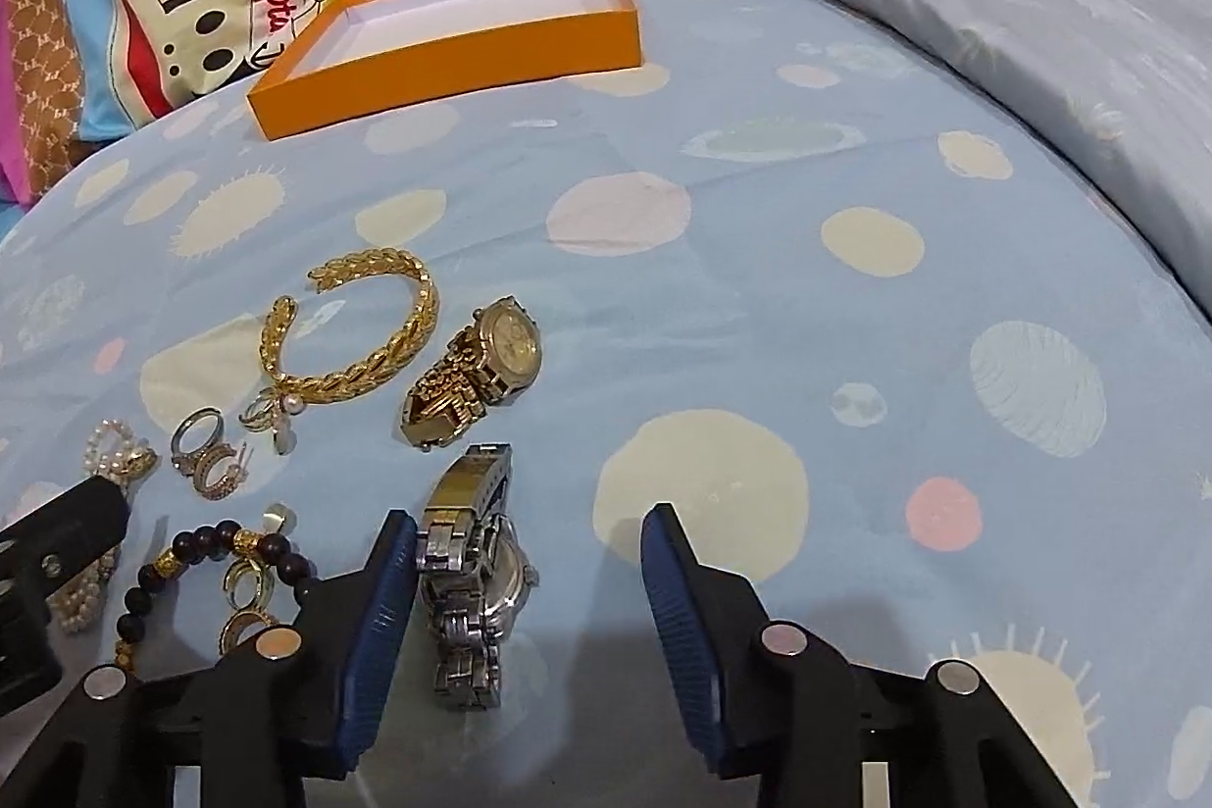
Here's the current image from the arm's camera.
Prompt: Given the location of the silver watch seen at (x=477, y=578), what camera-frame translation (left/right, up/down, forward/back) would bring the orange box seen at (x=553, y=25) to it? Report lengths in cm. Count right and up and forward as positive.
Response: -2.1, -21.0, -14.0

Prompt: Which is it in the photo: is the silver watch seen at (x=477, y=578) up or down from the gold watch seen at (x=487, y=366)?
Response: down

Prompt: Can you tell whether the orange box seen at (x=553, y=25) is farther from the camera or closer to it than the gold watch seen at (x=487, y=366)?
Response: farther

Prompt: Is the gold watch seen at (x=487, y=366) too wide for a 0.81 cm grip? Write 1 for yes and 0 for no.
Response: 1

